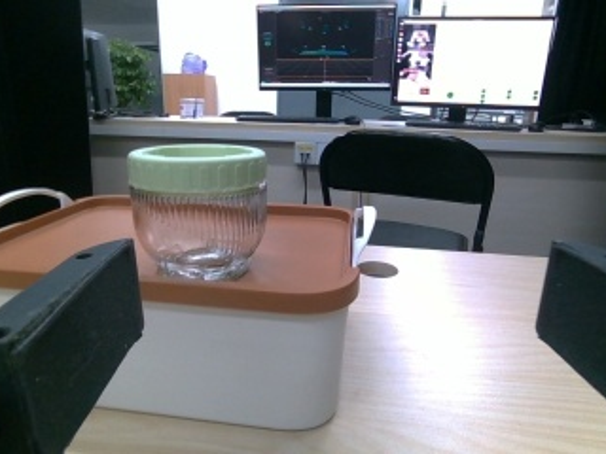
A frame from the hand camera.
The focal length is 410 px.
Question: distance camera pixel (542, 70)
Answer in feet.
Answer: 5 ft

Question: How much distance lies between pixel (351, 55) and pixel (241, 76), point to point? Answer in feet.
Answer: 10 ft

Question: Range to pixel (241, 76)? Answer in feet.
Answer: 15 ft

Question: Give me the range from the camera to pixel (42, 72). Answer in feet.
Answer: 4 ft

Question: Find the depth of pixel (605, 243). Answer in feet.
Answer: 5 ft

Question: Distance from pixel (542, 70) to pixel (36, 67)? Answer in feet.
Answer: 6 ft

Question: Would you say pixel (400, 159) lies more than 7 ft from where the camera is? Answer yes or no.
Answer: no

